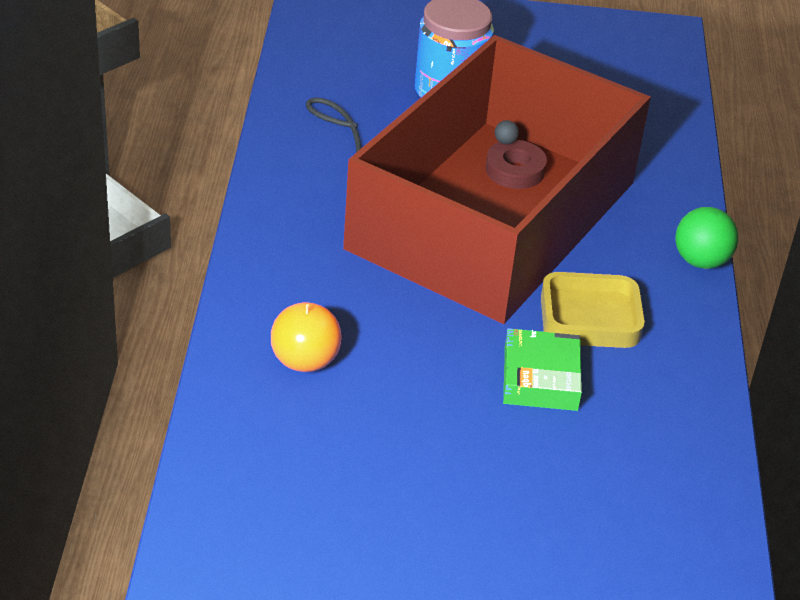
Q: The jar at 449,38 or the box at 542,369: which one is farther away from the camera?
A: Looks like the jar.
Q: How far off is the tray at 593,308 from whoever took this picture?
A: It's 1.7 meters away.
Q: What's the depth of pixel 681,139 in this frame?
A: It's roughly 2.0 meters from the lens.
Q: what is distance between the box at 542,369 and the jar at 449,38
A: Around 0.5 meters.
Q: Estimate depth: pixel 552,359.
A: Roughly 1.6 meters from the viewpoint.
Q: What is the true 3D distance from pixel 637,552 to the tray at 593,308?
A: Roughly 0.3 meters in a straight line.
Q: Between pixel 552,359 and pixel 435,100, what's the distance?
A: It comes to 0.3 meters.
